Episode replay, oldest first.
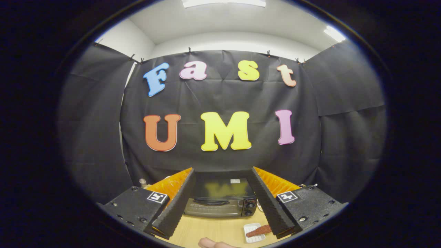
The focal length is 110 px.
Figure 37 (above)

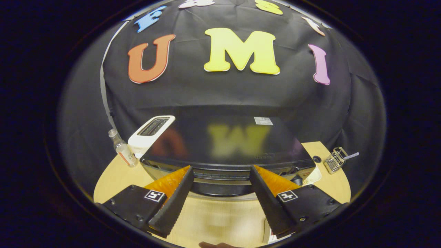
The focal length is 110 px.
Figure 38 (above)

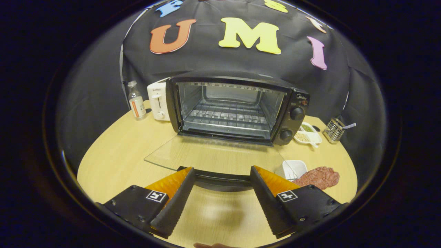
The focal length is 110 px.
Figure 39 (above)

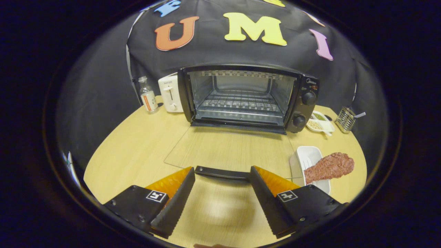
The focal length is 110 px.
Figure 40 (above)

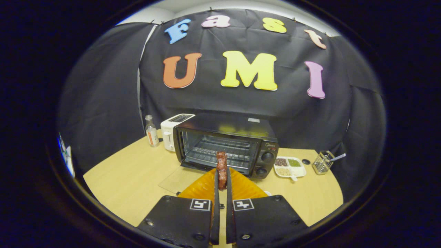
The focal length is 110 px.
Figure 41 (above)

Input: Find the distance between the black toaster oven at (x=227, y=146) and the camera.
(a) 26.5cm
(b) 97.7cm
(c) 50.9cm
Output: (c)
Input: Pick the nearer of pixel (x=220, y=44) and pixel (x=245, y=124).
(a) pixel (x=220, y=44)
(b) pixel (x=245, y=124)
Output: (b)
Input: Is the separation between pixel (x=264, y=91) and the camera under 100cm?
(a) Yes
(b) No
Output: (a)
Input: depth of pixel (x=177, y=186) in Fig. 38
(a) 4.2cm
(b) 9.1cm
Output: (b)
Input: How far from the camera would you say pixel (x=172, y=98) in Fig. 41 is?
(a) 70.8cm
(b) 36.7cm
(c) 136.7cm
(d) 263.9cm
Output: (a)
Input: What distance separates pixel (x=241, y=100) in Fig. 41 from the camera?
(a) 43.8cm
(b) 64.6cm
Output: (b)
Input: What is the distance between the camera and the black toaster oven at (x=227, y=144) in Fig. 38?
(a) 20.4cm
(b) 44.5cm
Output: (a)
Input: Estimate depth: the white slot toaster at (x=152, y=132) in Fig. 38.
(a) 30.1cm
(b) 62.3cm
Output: (a)
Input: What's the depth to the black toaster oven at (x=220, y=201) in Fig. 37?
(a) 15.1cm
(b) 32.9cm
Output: (b)
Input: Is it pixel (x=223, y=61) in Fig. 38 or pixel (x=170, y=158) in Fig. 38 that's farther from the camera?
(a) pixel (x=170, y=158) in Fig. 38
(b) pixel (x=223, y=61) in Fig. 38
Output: (b)
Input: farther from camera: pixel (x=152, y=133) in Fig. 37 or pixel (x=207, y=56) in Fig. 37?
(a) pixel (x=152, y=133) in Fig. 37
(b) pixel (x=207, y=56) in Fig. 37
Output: (b)
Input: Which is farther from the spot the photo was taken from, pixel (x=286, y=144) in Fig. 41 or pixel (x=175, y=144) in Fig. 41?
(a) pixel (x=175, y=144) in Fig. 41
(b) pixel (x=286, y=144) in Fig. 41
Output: (b)
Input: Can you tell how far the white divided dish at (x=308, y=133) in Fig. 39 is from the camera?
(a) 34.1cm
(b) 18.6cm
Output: (a)
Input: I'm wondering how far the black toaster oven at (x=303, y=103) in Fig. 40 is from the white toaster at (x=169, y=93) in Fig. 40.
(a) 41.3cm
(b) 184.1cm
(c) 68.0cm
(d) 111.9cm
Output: (a)
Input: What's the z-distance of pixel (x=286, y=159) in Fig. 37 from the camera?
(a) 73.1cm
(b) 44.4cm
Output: (a)
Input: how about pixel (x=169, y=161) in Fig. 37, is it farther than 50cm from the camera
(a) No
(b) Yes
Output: (b)
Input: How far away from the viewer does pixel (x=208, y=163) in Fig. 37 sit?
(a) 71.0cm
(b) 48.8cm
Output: (a)
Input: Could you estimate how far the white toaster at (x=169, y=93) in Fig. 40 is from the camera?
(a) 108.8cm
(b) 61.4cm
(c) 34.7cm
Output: (c)
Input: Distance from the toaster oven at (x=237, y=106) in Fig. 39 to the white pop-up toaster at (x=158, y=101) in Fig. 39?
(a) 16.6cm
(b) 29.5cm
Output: (b)
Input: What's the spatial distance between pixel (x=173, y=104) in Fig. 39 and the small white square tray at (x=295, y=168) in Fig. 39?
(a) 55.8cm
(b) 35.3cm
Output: (b)
